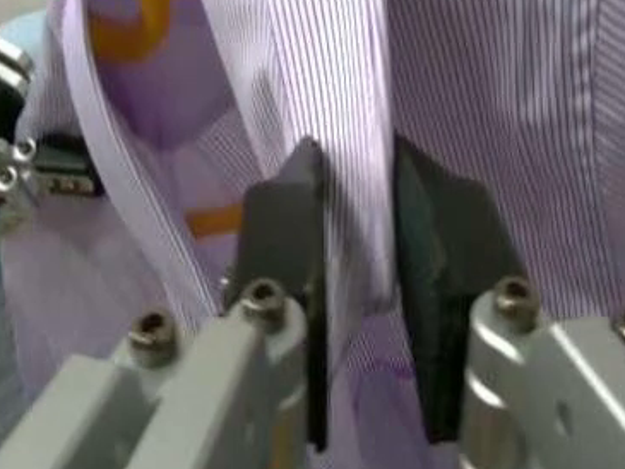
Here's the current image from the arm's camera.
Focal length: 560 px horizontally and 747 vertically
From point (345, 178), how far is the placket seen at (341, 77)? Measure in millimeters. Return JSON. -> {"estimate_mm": 19}
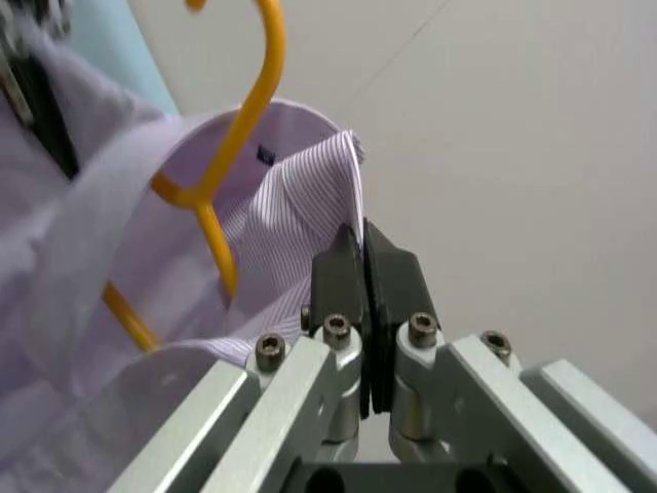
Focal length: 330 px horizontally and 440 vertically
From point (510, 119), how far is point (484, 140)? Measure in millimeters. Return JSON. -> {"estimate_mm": 53}
